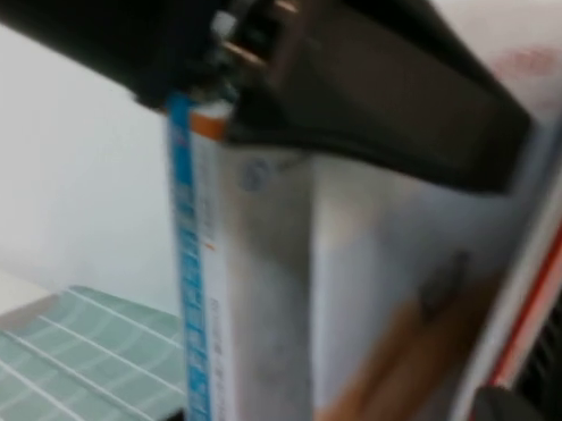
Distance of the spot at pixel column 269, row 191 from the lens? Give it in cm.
26.9cm

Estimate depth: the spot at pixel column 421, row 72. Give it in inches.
6.7in

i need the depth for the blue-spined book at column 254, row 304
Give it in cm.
28.1cm

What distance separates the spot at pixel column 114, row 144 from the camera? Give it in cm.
72.2cm

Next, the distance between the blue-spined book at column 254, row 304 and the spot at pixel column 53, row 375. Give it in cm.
44.4cm

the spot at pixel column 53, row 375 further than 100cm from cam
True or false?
false

